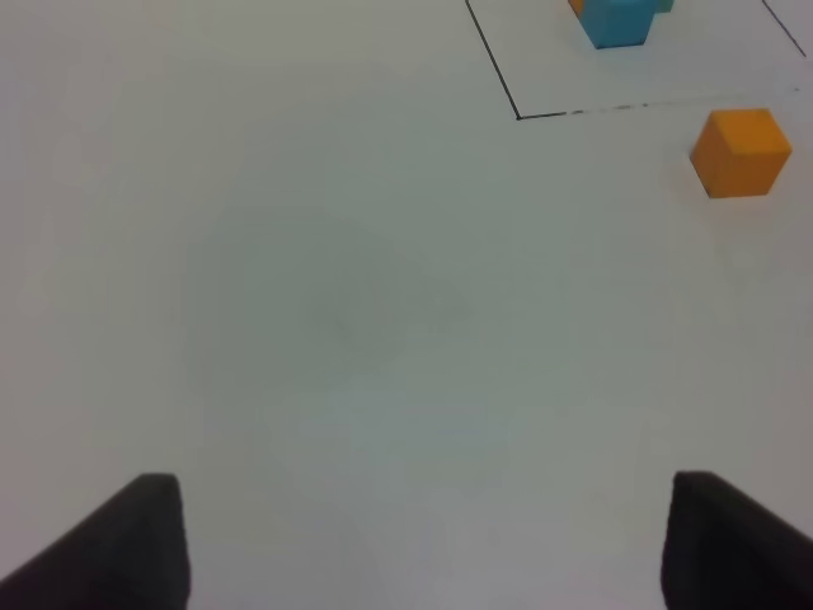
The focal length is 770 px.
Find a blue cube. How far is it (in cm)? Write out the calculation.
Pixel: (611, 22)
Edge pixels: (582, 24), (651, 24)
Size in pixels = 651 - 582 = 69 px
Real size ≈ 5.1 cm
Distance from the camera = focal length * real size / size in pixels = 770 * 5.1 / 69 = 56.9 cm
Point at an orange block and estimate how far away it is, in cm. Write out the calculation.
Pixel: (741, 153)
Edge pixels: (739, 109), (744, 196)
Size in pixels = sqrt((744 - 739)^2 + (196 - 109)^2) = 87 px
Real size ≈ 5.4 cm
Distance from the camera = focal length * real size / size in pixels = 770 * 5.4 / 87 = 47.8 cm
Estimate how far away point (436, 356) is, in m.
0.413
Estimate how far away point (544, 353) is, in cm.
41.8
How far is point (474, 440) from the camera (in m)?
0.383
